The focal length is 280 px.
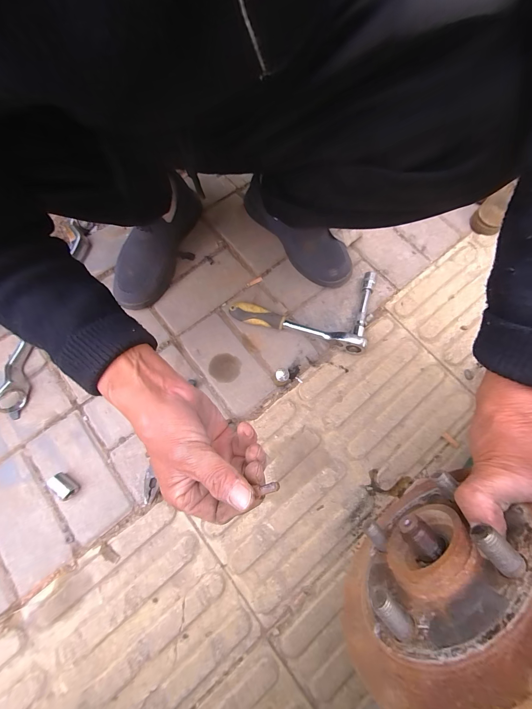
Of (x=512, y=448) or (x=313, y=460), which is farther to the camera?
(x=313, y=460)

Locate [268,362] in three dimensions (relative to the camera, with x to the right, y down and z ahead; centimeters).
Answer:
(0.5, 1.5, 51.6)

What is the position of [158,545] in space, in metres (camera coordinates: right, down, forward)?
(-0.165, 0.293, 0.426)

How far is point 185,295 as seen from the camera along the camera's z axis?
55.2 centimetres

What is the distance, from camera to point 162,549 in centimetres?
42.4

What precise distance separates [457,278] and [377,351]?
0.828 ft

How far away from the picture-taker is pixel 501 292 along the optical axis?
0.631ft

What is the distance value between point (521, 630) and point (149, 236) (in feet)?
1.973

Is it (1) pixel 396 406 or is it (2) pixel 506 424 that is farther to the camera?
(1) pixel 396 406

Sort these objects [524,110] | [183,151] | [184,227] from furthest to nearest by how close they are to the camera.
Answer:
[184,227]
[183,151]
[524,110]

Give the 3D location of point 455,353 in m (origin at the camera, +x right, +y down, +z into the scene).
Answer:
(0.363, -0.002, 0.531)

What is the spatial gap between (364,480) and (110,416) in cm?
44.4

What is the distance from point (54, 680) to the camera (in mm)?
379

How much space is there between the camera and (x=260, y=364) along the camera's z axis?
0.514 meters

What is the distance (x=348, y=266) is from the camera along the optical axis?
531mm

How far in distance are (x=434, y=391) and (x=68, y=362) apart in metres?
0.547

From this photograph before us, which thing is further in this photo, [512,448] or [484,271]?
[484,271]

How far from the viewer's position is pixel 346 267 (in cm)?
52.8

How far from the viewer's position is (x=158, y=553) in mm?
423

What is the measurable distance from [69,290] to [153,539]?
38.2cm

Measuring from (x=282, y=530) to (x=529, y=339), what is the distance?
406 millimetres

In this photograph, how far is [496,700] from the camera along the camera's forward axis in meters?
0.113

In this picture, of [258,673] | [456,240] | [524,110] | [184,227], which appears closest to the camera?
[524,110]
